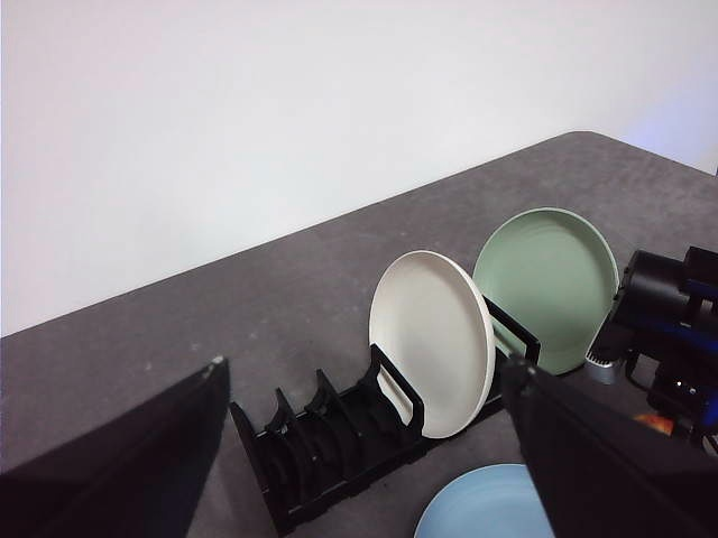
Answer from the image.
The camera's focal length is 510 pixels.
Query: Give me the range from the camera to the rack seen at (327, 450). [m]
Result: 0.548 meters
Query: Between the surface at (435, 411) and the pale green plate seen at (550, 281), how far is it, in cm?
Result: 21.1 centimeters
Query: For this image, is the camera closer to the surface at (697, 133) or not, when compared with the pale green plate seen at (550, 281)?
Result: no
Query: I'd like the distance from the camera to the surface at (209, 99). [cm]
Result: 74.8 centimeters
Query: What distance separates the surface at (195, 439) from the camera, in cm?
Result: 10.8 centimeters
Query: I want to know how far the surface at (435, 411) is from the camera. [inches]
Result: 21.5 inches
